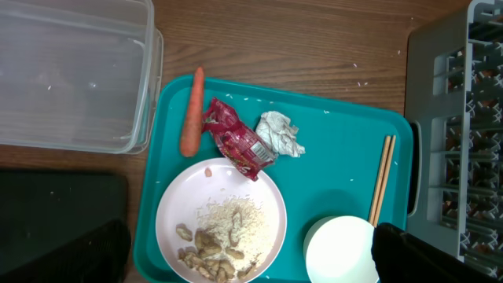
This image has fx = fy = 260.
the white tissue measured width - 42 millimeters.
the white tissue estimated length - 80 millimeters.
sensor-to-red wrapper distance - 373 millimeters.
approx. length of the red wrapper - 115 millimeters.
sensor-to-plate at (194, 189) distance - 375 millimeters.
